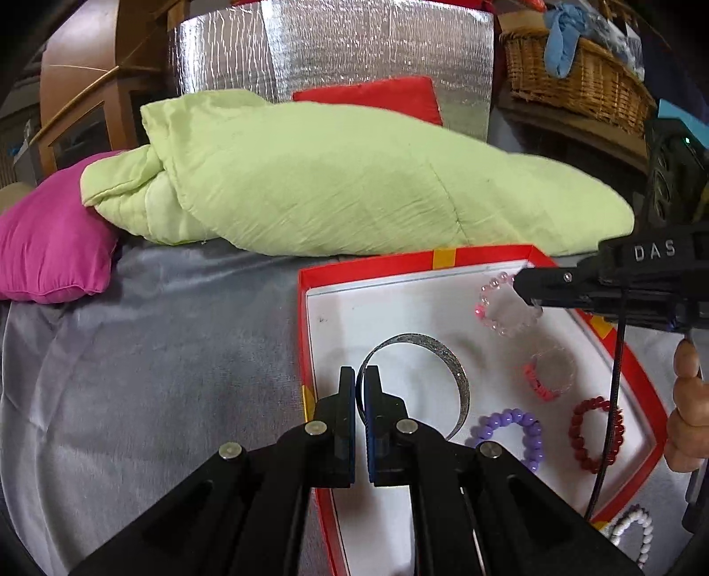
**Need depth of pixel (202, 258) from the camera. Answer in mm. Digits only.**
302

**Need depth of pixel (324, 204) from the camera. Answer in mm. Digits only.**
243

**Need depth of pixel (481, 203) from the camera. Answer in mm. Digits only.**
260

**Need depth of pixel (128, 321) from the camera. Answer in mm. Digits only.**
253

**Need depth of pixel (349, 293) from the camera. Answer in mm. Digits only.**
248

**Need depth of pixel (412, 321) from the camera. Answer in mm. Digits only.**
221

